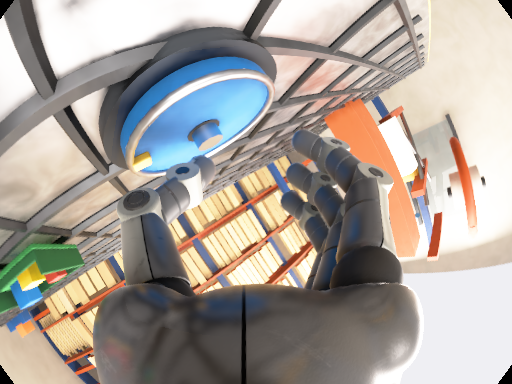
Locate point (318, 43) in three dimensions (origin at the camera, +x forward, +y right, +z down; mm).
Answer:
(162, 74, -175)

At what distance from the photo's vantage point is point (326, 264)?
8.0cm

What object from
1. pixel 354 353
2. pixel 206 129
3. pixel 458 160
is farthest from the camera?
pixel 458 160

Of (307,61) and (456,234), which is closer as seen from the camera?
(307,61)

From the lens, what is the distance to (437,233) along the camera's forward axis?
4.593 feet

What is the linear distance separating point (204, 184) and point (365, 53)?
35.8 centimetres

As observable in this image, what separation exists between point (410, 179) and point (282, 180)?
6.308 ft

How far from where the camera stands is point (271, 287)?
0.038 m

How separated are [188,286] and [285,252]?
3.908m

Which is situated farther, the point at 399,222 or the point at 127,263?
the point at 399,222

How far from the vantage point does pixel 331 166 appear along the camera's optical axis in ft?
0.360

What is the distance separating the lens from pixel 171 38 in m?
0.078

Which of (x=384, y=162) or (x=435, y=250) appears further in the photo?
(x=435, y=250)

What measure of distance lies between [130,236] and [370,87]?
2.741 ft

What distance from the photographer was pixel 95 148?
11.7 centimetres

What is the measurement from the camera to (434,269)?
83.40 inches

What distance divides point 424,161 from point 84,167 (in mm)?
2580

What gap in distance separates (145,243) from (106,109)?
0.095 m

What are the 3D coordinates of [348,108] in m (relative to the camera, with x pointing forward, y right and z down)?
(0.654, 0.385, -0.347)

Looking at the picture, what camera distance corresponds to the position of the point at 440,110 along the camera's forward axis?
4.397ft

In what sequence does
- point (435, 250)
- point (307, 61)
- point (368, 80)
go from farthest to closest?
point (435, 250)
point (368, 80)
point (307, 61)

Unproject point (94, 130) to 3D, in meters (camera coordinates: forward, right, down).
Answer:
(0.105, -0.131, -0.050)

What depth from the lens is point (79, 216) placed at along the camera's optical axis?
0.200 metres
